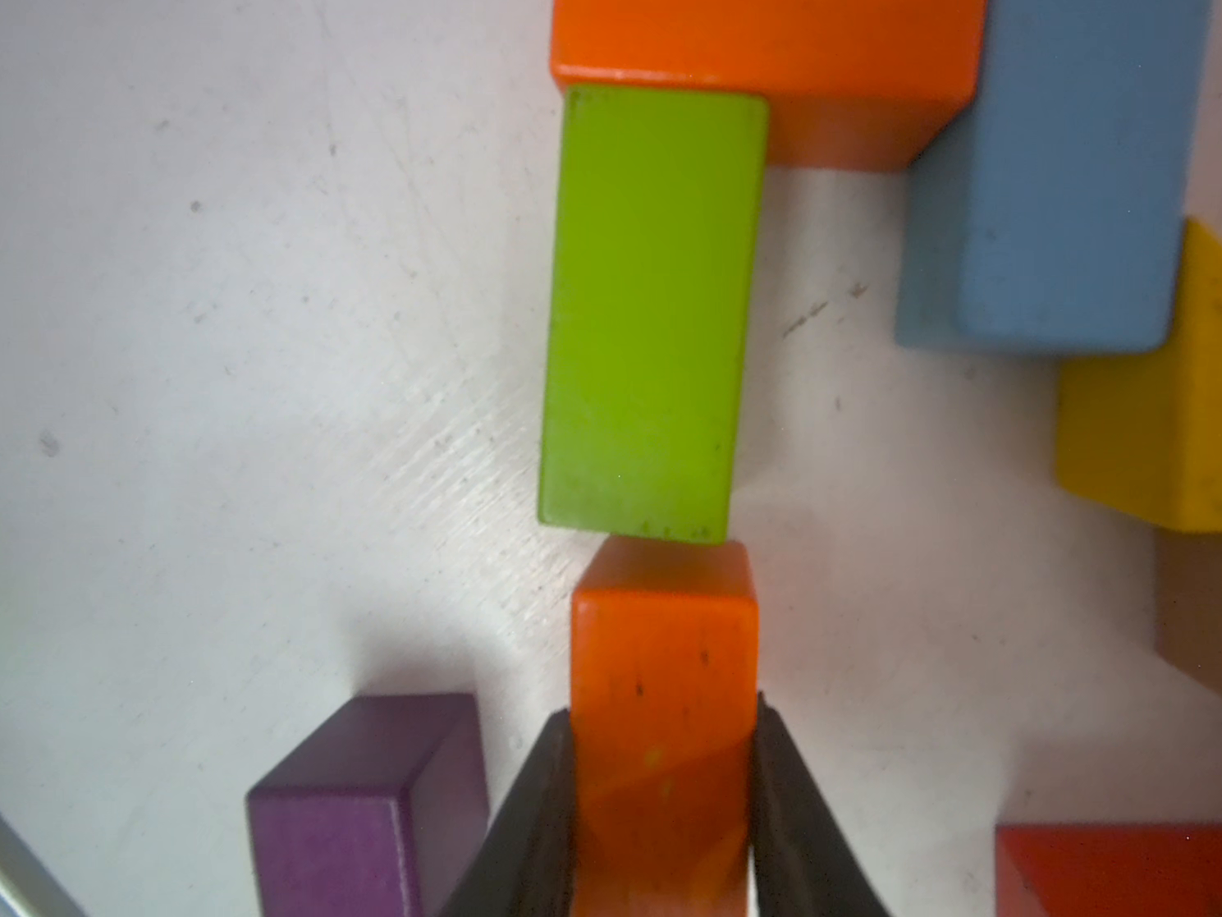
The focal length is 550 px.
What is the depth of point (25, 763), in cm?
13.2
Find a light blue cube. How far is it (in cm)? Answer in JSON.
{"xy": [1043, 233], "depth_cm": 7.9}
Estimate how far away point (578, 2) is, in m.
0.080
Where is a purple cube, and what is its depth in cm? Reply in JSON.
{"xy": [370, 808], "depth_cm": 9.7}
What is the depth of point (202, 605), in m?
0.124
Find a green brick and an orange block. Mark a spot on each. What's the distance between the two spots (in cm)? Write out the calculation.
Green brick: pixel (660, 162), depth ≈ 8.2 cm
Orange block: pixel (835, 25), depth ≈ 7.8 cm
Difference in the image plane ≈ 3.0 cm
Depth difference = 8.2 - 7.8 = 0.4 cm
Distance = √(difference in the image plane² + depth difference²) = √(3.0² + 0.4²) = 3.0 cm
